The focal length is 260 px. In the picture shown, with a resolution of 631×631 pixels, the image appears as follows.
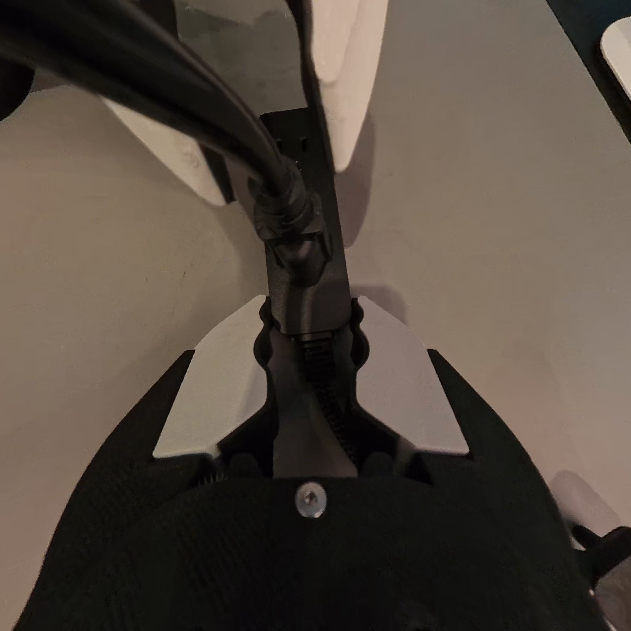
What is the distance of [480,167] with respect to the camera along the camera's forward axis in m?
0.167

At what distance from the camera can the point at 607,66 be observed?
0.181 meters

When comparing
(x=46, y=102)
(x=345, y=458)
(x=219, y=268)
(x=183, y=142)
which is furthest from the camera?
(x=46, y=102)

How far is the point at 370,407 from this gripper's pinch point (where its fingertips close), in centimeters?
8.1

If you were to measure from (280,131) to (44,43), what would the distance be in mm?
131

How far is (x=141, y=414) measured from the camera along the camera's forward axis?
7.1cm

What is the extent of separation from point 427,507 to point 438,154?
0.630 feet

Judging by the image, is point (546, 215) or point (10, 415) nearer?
point (10, 415)

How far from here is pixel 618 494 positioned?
0.412 ft

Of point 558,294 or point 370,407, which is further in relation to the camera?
point 558,294

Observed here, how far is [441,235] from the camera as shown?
0.157 meters

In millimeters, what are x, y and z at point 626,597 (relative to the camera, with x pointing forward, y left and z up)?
(85, -99, -90)

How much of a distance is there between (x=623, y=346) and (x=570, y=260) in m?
0.052

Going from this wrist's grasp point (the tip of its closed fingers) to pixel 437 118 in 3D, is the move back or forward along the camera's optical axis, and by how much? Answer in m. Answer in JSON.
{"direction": "forward", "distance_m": 0.030}

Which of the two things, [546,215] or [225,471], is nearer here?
[225,471]

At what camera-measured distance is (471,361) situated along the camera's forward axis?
0.463 feet

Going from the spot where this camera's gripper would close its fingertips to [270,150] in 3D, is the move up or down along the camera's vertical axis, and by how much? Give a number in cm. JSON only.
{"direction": "up", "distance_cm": 3.0}

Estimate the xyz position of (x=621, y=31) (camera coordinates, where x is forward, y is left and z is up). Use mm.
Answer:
(183, -212, 197)

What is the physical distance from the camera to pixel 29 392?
141mm

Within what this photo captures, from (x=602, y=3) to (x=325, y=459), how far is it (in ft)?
1.209

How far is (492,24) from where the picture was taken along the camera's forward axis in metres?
0.192

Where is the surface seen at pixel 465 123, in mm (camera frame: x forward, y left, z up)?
(174, -98, 126)

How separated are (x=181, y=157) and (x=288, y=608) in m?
0.089

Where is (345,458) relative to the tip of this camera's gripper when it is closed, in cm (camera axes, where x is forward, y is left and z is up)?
(-1.4, -1.6, -7.8)

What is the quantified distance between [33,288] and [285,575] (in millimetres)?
203

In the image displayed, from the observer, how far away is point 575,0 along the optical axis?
0.639 feet

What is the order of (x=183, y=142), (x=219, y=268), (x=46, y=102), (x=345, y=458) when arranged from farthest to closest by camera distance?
(x=46, y=102) → (x=219, y=268) → (x=345, y=458) → (x=183, y=142)
